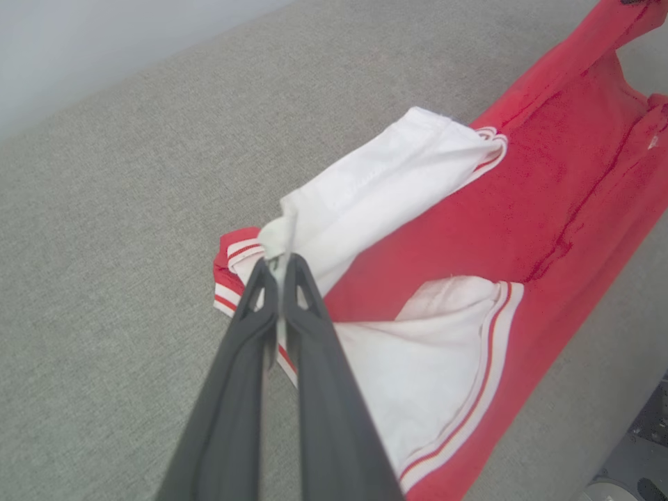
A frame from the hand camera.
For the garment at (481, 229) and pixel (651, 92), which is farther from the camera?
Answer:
pixel (651, 92)
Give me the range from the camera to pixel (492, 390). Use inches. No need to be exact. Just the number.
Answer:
8
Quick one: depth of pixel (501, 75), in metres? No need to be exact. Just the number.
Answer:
0.34
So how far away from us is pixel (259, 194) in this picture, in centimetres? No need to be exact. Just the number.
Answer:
26
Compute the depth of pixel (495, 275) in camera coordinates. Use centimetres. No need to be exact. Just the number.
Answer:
25
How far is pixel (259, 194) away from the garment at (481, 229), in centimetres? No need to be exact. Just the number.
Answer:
17
